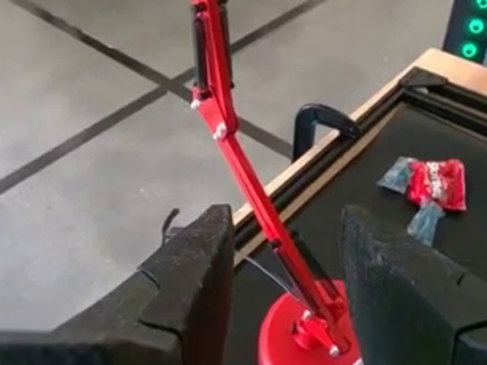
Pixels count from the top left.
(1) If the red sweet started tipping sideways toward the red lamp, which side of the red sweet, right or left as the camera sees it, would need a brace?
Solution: left
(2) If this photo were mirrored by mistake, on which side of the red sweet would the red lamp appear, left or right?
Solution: right
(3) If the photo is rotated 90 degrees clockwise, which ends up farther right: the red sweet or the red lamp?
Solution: the red sweet
